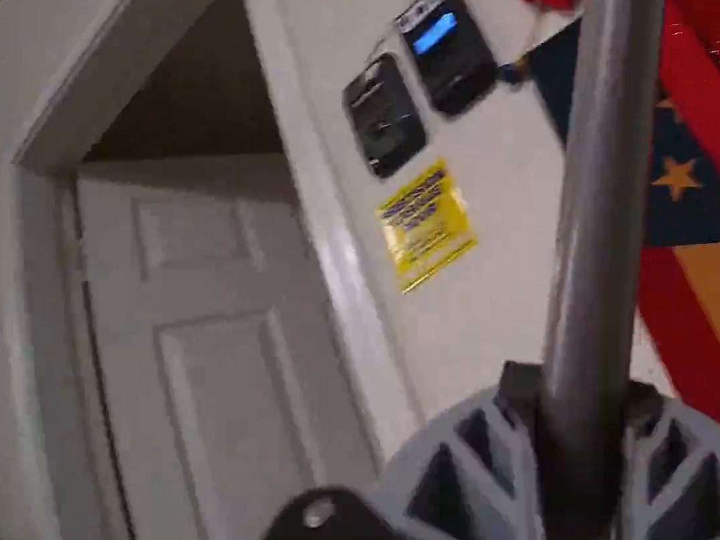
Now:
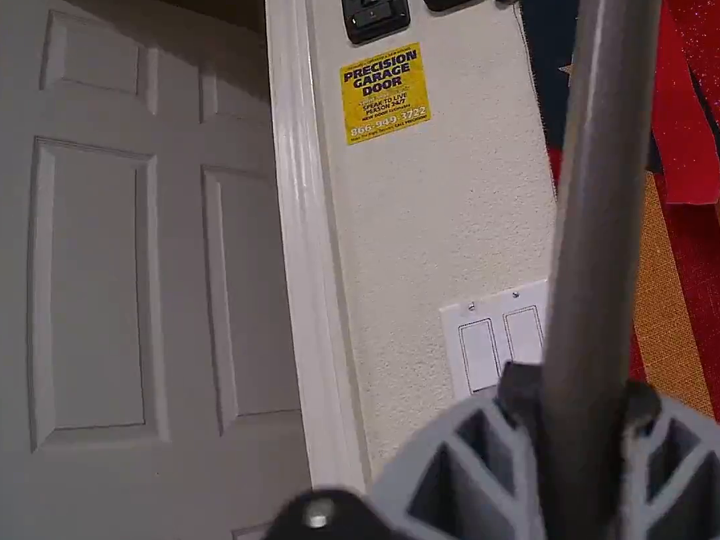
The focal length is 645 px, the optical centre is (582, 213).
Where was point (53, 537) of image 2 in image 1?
out of view
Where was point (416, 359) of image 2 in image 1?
out of view
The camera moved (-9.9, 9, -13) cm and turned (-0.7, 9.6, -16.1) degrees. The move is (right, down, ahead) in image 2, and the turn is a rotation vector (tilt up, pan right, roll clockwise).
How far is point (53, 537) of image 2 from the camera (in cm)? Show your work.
Match in image 1: out of view, so can't triangulate
Depth ≈ 17.8 cm
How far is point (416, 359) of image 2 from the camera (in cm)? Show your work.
Match in image 1: out of view, so can't triangulate
Depth ≈ 18.2 cm
